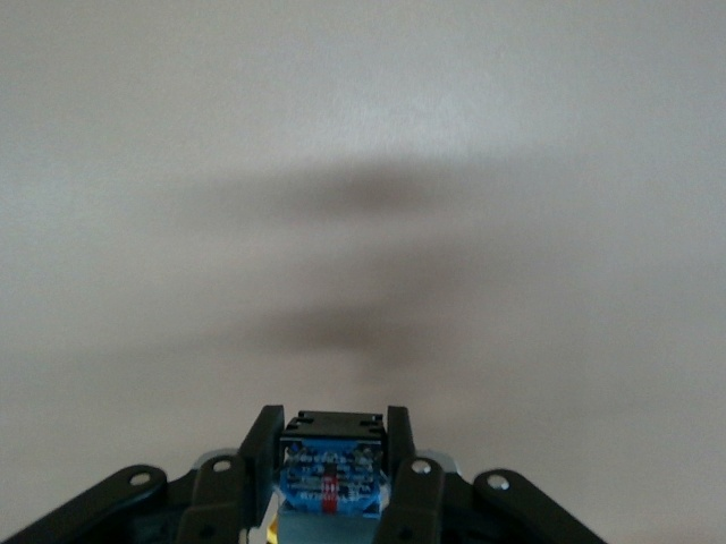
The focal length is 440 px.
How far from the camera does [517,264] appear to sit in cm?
26.5

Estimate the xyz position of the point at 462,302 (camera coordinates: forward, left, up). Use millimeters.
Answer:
(272, -60, -18)

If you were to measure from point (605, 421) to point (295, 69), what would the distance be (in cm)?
29.3

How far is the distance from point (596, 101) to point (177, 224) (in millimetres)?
253

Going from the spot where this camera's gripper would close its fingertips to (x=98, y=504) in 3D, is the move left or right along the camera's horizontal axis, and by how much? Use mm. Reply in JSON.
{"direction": "left", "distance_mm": 51}

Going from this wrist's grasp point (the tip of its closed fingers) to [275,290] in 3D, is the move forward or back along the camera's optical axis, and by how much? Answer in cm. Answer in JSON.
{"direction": "forward", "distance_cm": 11.2}

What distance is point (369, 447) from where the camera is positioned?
0.462 feet

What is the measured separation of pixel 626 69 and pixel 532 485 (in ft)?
0.760

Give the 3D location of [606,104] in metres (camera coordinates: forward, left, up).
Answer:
(0.241, -0.133, 0.094)

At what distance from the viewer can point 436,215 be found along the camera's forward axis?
0.260 m

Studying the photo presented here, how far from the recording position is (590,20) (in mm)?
232

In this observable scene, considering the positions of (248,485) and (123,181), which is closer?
(248,485)

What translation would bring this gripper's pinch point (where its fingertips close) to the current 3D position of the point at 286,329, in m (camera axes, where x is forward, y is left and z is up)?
(0.118, 0.040, 0.024)

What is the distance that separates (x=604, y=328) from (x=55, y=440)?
38.1cm

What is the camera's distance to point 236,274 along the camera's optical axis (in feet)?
0.899

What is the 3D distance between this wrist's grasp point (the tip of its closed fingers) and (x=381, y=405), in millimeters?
133

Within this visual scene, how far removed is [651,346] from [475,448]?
131 millimetres

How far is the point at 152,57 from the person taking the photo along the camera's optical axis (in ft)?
0.802

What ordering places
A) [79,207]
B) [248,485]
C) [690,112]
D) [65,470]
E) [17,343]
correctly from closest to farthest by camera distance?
[248,485], [690,112], [79,207], [17,343], [65,470]

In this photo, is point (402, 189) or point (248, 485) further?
point (402, 189)

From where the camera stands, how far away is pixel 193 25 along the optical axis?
0.240 meters

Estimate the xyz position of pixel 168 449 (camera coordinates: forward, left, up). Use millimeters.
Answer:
(307, 139, -124)

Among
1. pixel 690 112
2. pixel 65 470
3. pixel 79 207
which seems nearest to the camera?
pixel 690 112

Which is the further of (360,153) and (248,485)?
(360,153)

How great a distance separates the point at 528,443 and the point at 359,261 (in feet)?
0.556

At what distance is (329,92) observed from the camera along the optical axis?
246 mm

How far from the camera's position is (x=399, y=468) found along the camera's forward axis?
0.382 feet
